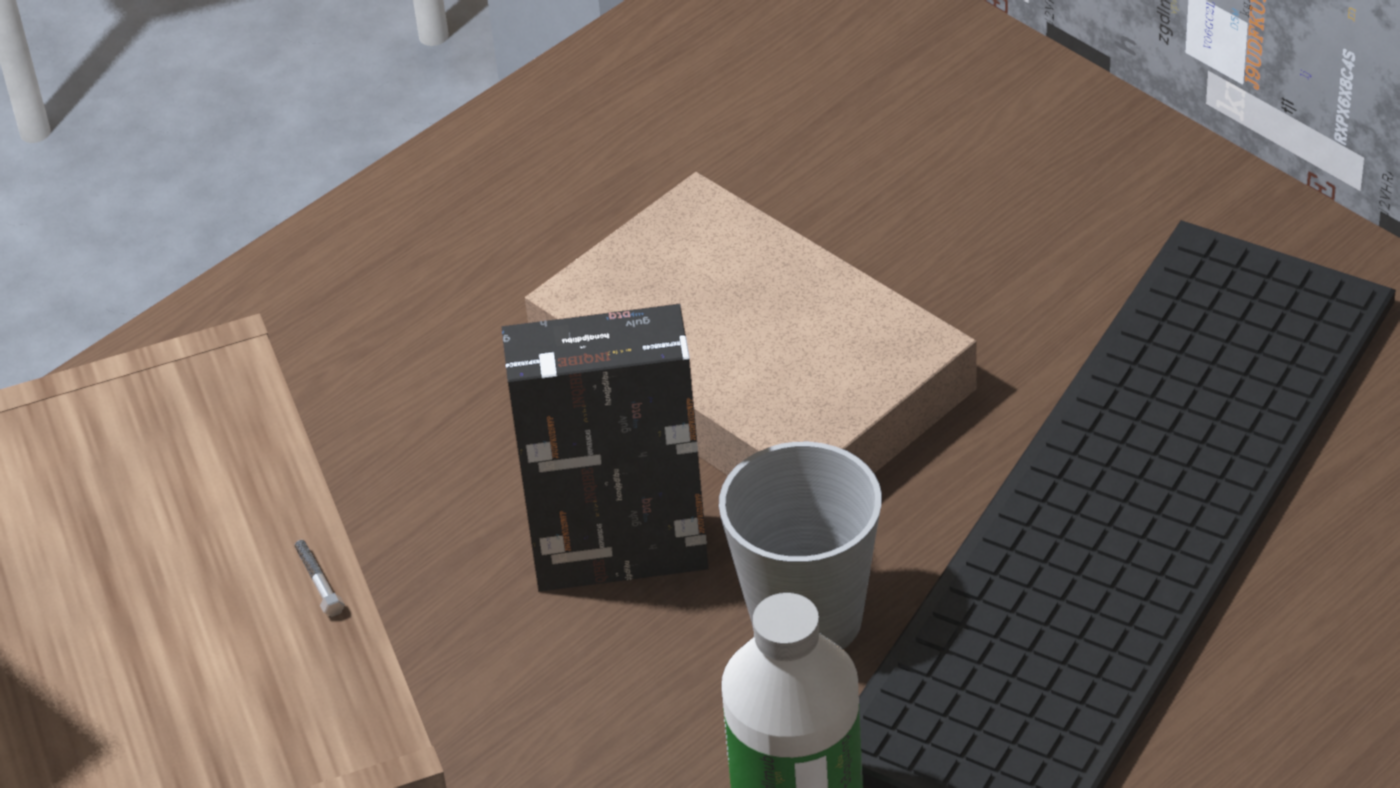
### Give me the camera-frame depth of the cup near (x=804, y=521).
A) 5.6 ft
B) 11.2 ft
A

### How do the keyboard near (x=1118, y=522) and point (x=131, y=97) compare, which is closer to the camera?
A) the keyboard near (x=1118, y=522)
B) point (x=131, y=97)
A

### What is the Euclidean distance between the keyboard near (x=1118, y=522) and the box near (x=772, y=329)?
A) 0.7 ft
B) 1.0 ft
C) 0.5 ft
A

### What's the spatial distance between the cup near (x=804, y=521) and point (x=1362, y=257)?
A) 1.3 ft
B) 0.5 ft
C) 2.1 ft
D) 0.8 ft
A

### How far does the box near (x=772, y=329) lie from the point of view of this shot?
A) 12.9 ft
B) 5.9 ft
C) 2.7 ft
B

